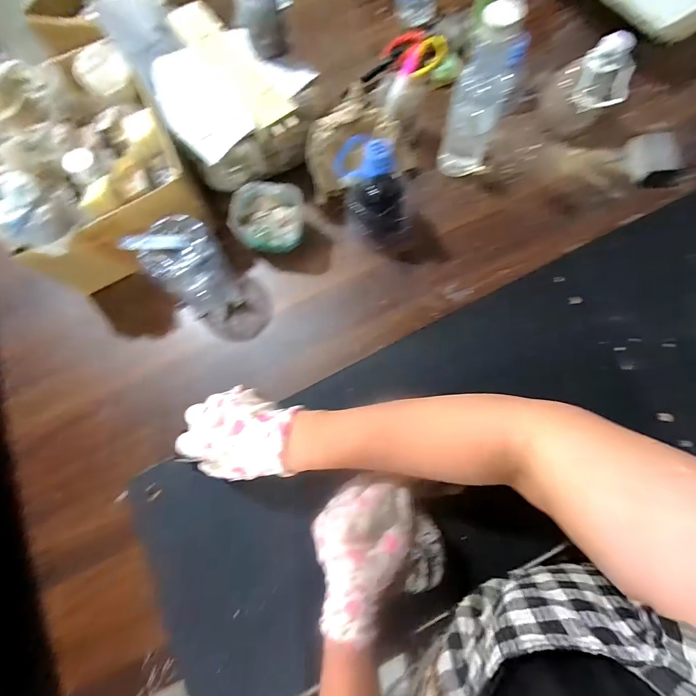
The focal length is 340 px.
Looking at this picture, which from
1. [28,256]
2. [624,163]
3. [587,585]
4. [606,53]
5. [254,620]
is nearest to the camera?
[587,585]

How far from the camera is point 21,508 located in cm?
46.7

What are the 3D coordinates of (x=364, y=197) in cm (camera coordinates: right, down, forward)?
(2.3, -20.9, 47.4)

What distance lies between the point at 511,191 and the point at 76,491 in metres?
0.790

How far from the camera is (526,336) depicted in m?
0.427

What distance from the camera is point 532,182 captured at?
1.773ft

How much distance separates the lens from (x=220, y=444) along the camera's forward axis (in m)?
0.320

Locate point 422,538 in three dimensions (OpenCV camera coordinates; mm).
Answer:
(68, 174, 312)

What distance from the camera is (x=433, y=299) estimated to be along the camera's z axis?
20.32 inches

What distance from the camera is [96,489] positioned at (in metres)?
0.487

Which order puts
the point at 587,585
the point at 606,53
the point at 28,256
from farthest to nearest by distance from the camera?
the point at 606,53
the point at 28,256
the point at 587,585

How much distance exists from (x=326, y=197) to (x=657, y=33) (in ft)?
1.835

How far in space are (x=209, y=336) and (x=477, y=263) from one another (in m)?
0.423

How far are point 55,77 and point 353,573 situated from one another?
0.748 meters

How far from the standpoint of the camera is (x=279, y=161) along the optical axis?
1.808 feet

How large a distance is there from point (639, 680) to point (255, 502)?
346mm

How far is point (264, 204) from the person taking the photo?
0.536 metres

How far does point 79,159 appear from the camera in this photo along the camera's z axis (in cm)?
47.8

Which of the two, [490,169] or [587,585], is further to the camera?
[490,169]

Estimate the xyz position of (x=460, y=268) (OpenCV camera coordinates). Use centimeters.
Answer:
(16.9, -11.9, 51.2)

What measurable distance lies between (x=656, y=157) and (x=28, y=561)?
105.4 cm

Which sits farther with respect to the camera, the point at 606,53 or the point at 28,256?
the point at 606,53
